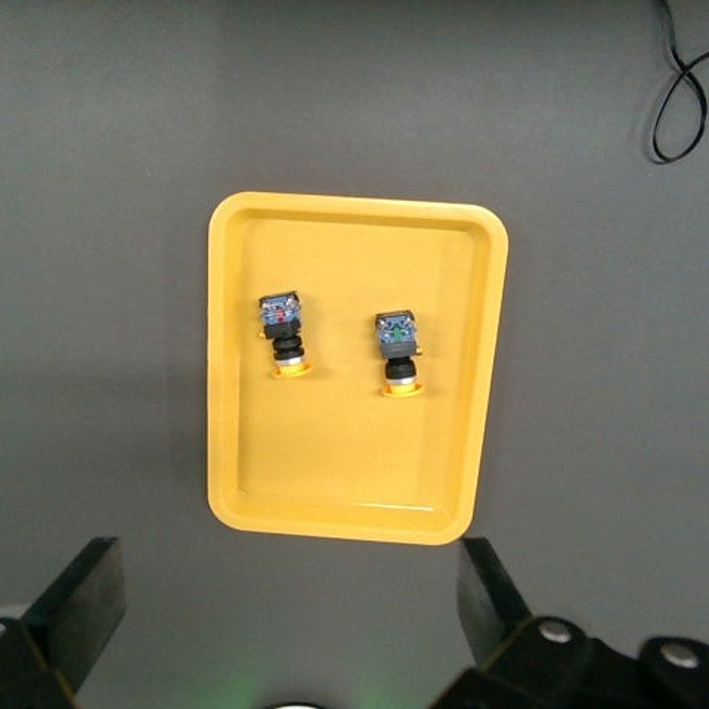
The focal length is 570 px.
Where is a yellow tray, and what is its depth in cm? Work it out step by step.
Pixel: (318, 457)
Endpoints: (339, 536), (361, 197)
Span in the image = √((361 − 339)² + (536 − 197)²) = 340 px
Physical span ≈ 33.7 cm
Depth = focal length × physical span ÷ span in the image = 570 × 33.7 ÷ 340 = 56.5 cm
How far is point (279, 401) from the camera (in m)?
0.577
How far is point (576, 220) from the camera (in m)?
0.517
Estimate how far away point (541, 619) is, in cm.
10.9
